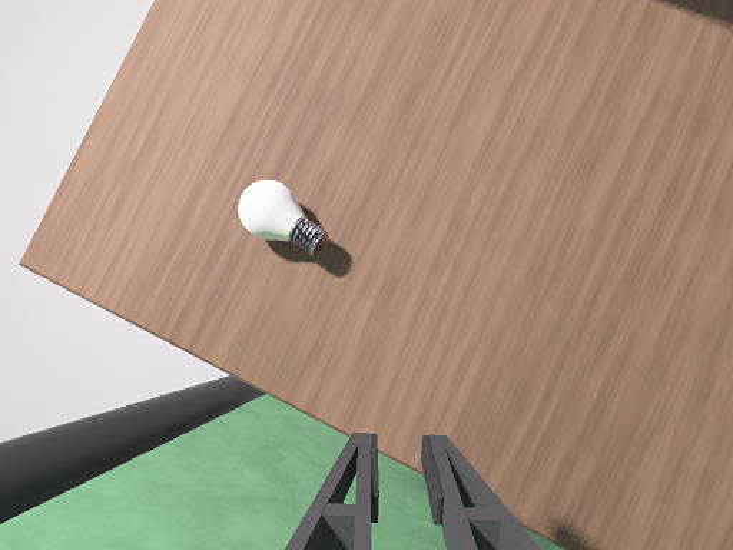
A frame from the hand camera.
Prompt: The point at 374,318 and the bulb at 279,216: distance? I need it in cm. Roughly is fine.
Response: 7 centimetres

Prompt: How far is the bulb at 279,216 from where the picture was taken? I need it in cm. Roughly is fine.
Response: 18 centimetres

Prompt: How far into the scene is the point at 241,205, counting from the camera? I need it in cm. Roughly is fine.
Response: 19 centimetres

